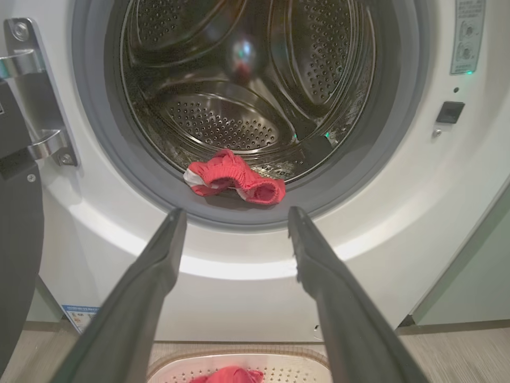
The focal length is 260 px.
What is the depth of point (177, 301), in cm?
41.7
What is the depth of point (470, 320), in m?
0.487
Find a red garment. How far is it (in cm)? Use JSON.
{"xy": [221, 173], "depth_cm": 32.4}
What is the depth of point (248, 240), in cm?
36.9
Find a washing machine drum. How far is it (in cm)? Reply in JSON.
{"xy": [275, 80], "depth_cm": 60.4}
